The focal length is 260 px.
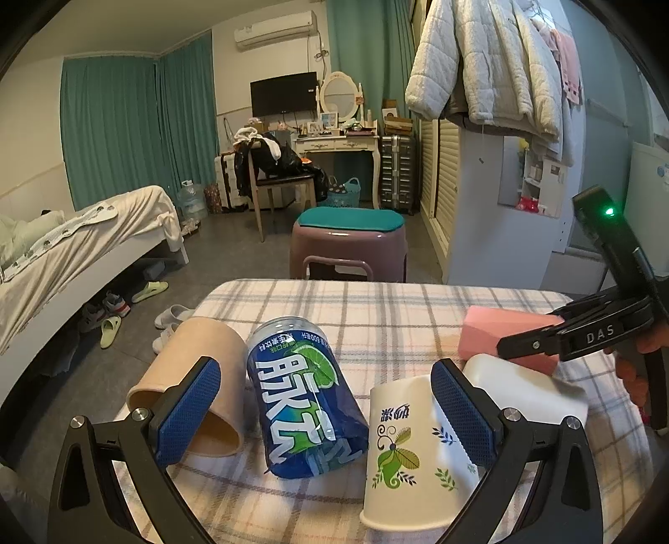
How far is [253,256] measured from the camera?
5.375ft

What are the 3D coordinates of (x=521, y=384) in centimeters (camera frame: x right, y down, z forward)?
(12.5, 6.2, 11.9)

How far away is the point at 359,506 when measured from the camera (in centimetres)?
12.5

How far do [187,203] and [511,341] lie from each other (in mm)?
2844

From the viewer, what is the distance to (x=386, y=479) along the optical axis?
93mm

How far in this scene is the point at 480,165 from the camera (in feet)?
2.786

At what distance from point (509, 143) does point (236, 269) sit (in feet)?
5.929

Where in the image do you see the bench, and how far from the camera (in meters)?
(376, 301), 0.312 meters

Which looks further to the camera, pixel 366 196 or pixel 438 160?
pixel 366 196

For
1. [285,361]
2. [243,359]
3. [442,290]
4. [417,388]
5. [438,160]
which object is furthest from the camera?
[438,160]

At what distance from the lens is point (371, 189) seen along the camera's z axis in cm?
224.9

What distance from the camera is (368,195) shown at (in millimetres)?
2281

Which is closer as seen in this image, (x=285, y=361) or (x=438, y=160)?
(x=285, y=361)

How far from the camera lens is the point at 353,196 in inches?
71.73

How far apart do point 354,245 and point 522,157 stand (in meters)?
1.300

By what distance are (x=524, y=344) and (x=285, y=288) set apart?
11.45 inches

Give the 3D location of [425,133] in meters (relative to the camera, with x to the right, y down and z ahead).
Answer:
(0.846, -1.288, 1.777)

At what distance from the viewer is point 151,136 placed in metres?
2.396
